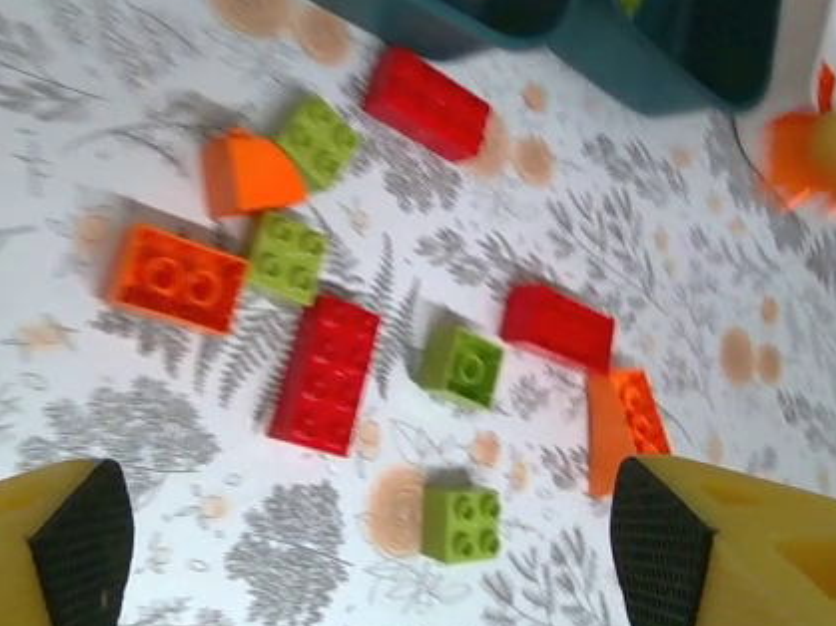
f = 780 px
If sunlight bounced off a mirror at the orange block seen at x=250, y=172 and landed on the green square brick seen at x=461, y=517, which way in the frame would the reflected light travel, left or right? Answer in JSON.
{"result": "right"}
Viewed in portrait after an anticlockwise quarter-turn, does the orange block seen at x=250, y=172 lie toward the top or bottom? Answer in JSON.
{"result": "bottom"}
